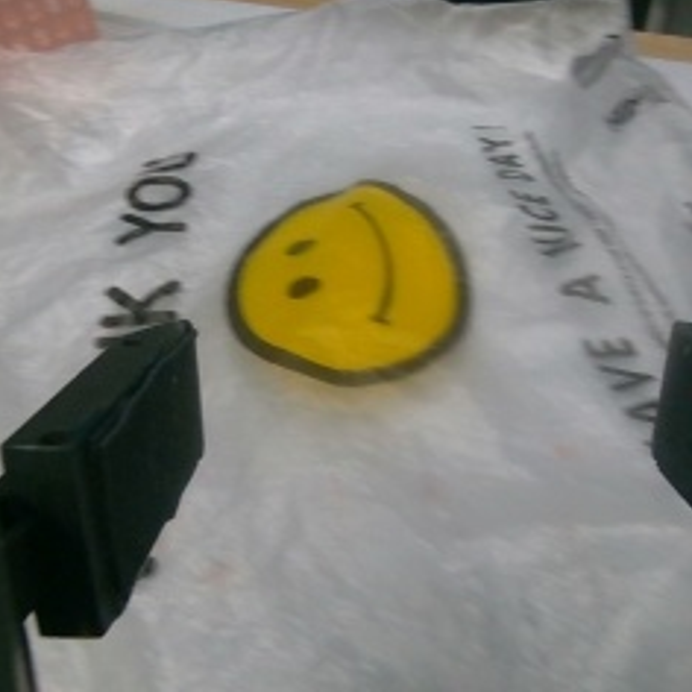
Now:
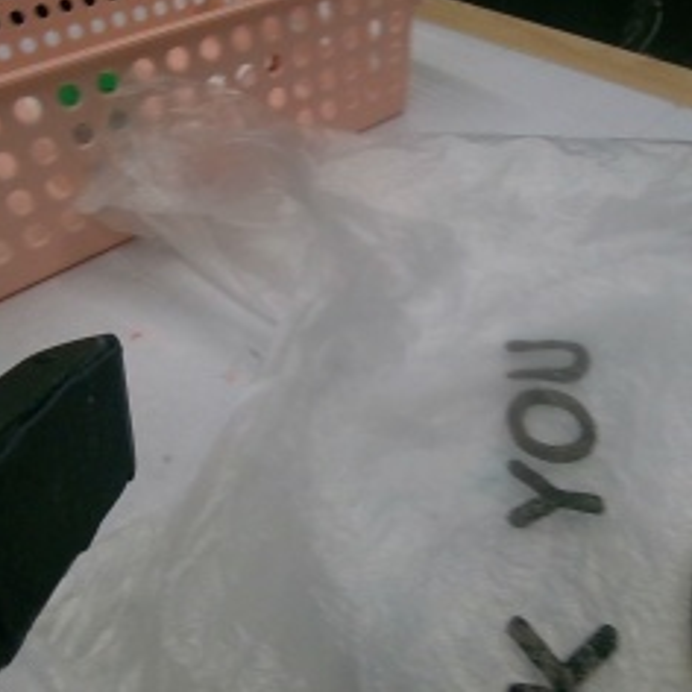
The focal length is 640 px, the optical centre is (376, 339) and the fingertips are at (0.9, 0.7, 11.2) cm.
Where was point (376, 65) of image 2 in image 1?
[56, 8]
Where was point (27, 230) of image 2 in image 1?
out of view
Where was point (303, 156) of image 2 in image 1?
out of view
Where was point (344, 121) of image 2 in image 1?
[37, 54]
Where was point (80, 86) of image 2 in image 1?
out of view
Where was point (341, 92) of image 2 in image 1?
[29, 30]
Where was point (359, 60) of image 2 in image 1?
[36, 2]
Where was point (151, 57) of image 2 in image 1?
out of view
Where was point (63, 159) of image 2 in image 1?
out of view
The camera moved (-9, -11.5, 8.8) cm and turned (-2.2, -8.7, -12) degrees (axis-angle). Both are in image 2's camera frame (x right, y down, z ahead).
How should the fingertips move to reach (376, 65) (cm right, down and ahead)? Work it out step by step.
Match in image 1: (56, 8)
Lens distortion: small
Without the rotation = (56, 8) rotated by (2.2, 8.7, 12) degrees = (237, -53)
Disparity in x = 237 - 376 = -139 px
Pixels from centre = 237 - 376 = -139 px
Depth = (focal length * move right - pixels from centre * move ahead) / disparity = (640 * (-9) - (-139) * 8.8) / (-139) = (-5760 - (-1223.2)) / (-139) = -4536.8 / (-139) = 32.6 cm
Right of the camera = (x - centre x) * depth / focal length = (376 - 376) * 32.6 / 640 = 0.0 cm
Down from the camera = (y - centre y) * depth / focal length = (65 - 339) * 32.6 / 640 = -14.0 cm
Offset = (right, down, depth) - fingertips = (0.0, -14.0, 32.6) - (0.9, 0.7, 11.2) = (-0.9, -14.7, 21.4) cm
Between the fingers? no
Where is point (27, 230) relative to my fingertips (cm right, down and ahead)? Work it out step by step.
Match in image 1: out of view, so can't triangulate
Depth by eye ~ 24.1 cm
Right of the camera ~ -13.3 cm
Down from the camera ~ -4.1 cm
Offset = (right, down, depth) - fingertips = (-13.3, -4.1, 24.1) - (0.9, 0.7, 11.2) = (-14.2, -4.8, 12.9) cm
Between the fingers? no
